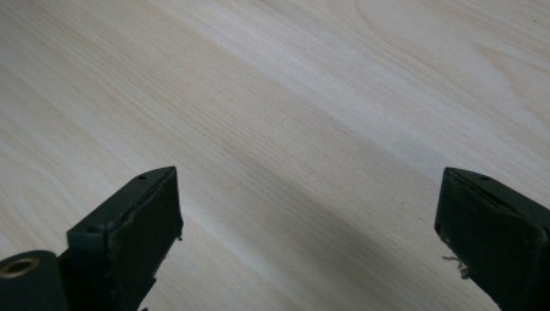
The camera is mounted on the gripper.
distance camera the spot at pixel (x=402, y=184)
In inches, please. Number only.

5.6

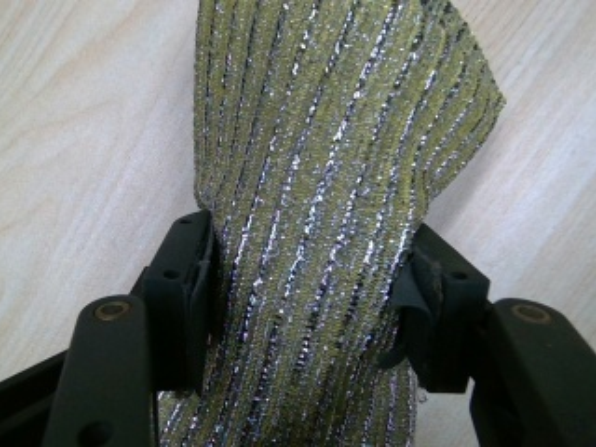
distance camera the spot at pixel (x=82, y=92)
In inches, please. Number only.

4.9

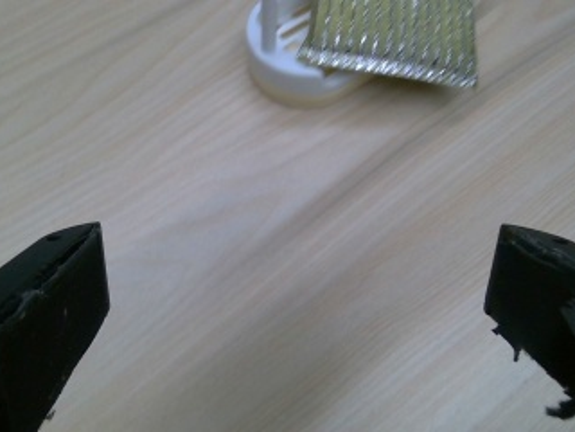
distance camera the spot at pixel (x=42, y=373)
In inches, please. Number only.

2.5

